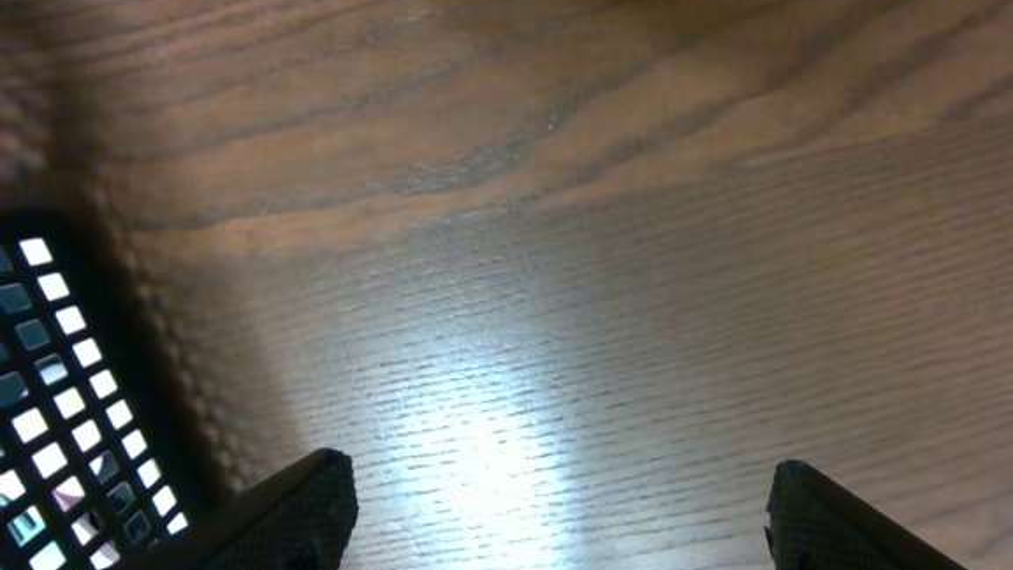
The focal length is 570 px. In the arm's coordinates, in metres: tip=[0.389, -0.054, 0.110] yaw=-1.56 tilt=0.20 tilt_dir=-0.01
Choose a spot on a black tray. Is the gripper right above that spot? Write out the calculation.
Black tray: at (43, 382)
Spot straight below the gripper: (558, 311)
Gap right in the image ≈ -0.161 m
Gap up in the image ≈ -0.012 m
Image right, in the arm's axes = (cos(yaw), sin(yaw)) = (cos(-1.56), sin(-1.56)) = (0.011, -1.000)
Image up, in the arm's axes = (-sin(yaw), cos(yaw)) = (1.000, 0.011)
Move = gap right × image right + gap up × image up = -0.161 × (0.011, -1.000) + (-0.012) × (1.000, 0.011) = (-0.014, 0.161) m
Goal = tip + move = (0.389, -0.054) + (-0.014, 0.161) = (0.375, 0.107) m
Length of the move = √((-0.014)² + 0.161²) = 0.162 m
Lined up (within 0.02 m)? 0.162 ≥ 0.02, so no
